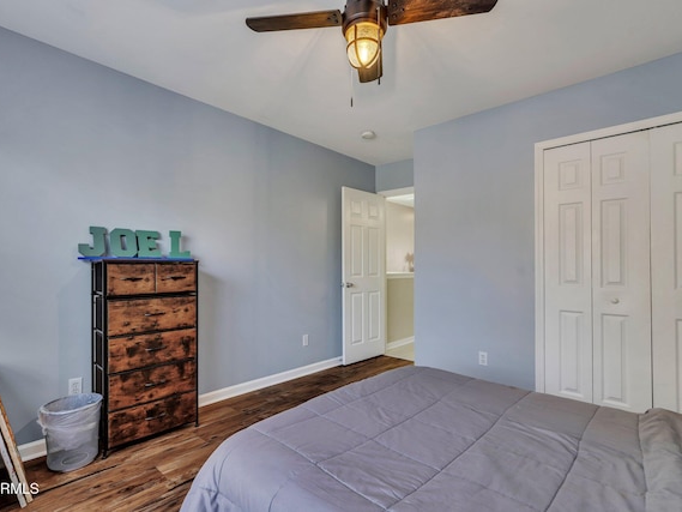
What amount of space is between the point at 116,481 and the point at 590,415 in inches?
90.8

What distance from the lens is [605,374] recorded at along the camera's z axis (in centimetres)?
252

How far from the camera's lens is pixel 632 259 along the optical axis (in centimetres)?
244

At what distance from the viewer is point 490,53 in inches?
88.1

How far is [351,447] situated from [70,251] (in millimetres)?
2181

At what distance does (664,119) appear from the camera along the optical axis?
2.32 m

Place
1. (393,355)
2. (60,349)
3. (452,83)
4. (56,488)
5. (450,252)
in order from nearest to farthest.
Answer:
(56,488) → (60,349) → (452,83) → (450,252) → (393,355)

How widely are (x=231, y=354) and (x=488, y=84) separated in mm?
3043

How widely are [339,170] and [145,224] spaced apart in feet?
7.61

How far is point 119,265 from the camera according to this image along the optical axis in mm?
2094

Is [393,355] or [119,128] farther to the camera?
[393,355]

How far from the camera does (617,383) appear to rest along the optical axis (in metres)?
2.48

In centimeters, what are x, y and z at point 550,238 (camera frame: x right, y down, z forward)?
(163, -14, 275)

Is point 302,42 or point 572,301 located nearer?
point 302,42

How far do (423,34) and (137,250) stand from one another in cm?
235

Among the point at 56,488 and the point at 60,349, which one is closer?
the point at 56,488

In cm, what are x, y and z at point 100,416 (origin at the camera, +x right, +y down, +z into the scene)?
(-148, 99, 204)

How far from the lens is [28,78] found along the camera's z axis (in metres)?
2.02

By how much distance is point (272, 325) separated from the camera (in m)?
3.39

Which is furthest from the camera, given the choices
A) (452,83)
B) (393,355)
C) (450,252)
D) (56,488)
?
(393,355)

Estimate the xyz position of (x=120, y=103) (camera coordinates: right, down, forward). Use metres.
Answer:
(-1.58, -1.09, 2.39)

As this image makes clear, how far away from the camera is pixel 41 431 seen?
2.03m

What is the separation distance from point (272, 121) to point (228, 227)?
42.9 inches
